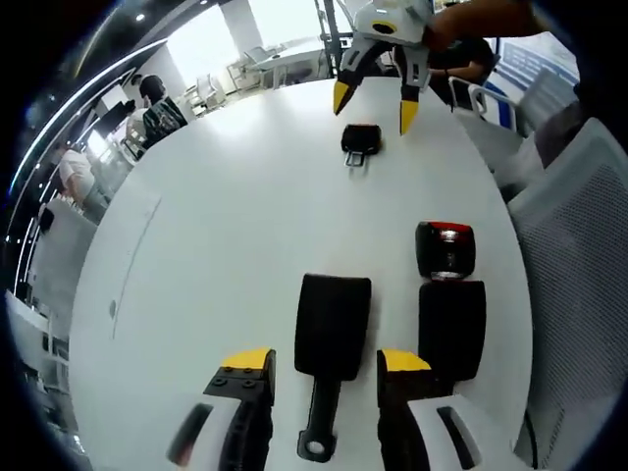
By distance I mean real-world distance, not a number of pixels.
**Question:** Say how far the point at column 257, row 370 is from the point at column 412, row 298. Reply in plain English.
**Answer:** Somewhere around 13.6 cm.

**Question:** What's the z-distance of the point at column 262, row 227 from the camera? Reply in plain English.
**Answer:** Maybe 22.8 cm.

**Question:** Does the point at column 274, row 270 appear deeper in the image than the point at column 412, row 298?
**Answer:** yes

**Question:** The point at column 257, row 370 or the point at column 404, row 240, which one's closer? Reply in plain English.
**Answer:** The point at column 257, row 370 is closer.

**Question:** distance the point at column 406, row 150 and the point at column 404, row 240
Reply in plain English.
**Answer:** That's roughly 14.5 cm.

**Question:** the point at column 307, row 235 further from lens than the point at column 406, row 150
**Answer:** no

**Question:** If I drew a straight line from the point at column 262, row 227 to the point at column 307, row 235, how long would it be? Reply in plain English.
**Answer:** My estimate is 5.6 cm.

